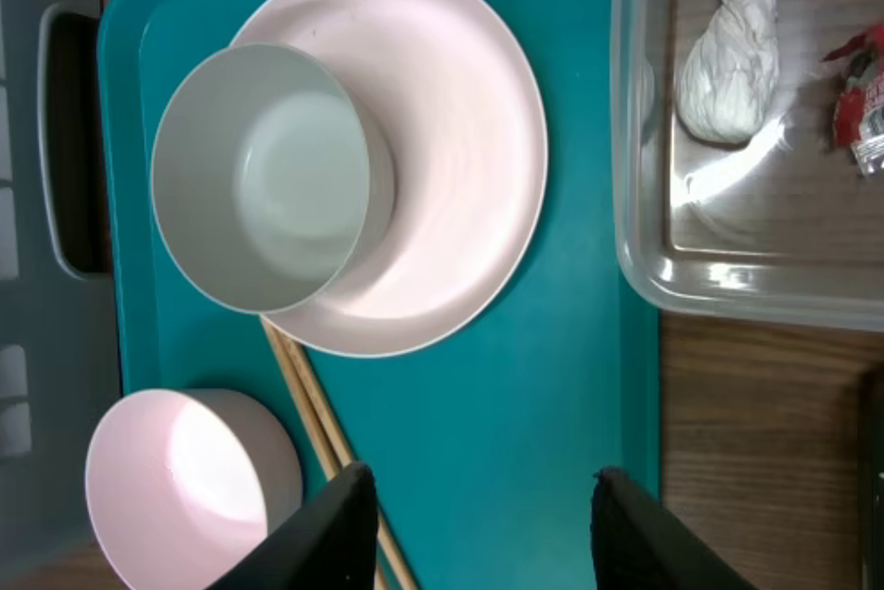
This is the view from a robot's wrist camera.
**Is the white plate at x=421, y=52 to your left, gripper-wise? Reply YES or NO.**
YES

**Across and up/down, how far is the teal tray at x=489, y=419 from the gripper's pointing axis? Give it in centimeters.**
0.3 centimeters right and 10.9 centimeters down

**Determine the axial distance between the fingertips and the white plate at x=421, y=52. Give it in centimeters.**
22.9 centimeters

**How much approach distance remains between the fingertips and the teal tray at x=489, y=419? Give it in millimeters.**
162 millimeters

